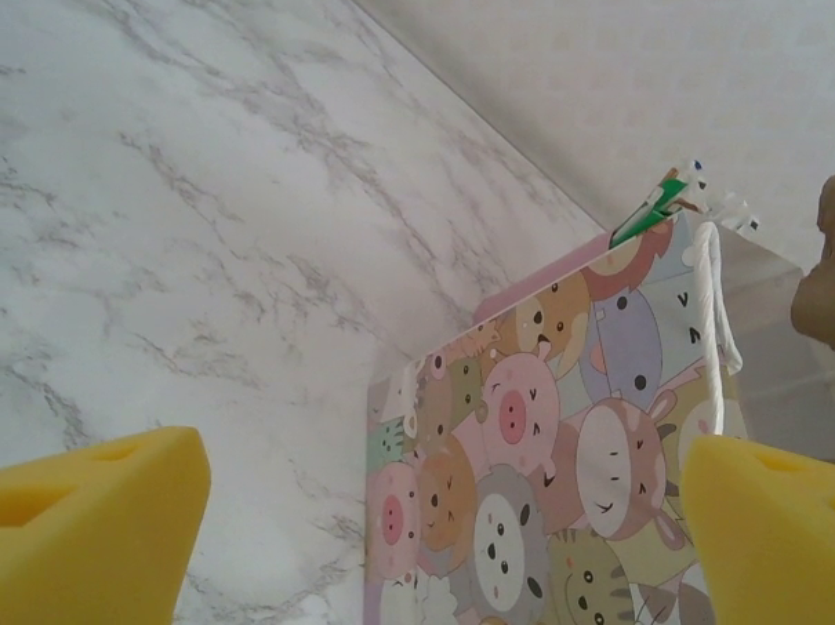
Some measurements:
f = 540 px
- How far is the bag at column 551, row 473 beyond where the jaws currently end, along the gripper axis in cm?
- 10.5 cm
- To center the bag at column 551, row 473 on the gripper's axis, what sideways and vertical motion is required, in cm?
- right by 4.8 cm, then down by 11.8 cm
